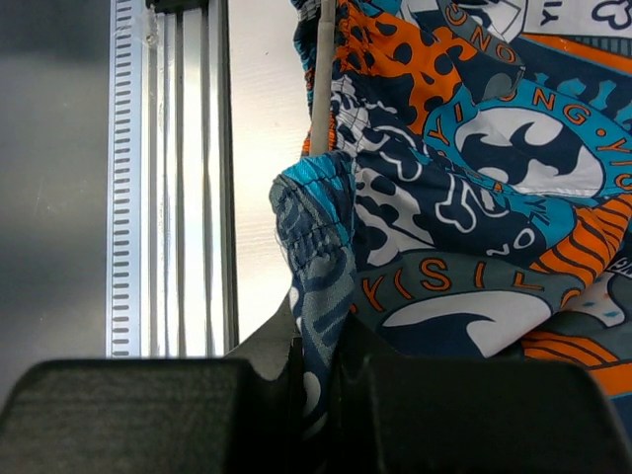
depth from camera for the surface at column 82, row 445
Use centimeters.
3.0 centimeters
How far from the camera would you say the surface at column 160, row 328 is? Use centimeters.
38.0 centimeters
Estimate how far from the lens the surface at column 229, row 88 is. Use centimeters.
39.3 centimeters
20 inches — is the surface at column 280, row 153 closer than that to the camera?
yes
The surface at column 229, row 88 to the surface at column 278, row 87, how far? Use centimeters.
5.3 centimeters
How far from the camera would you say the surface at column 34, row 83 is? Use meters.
0.441 meters
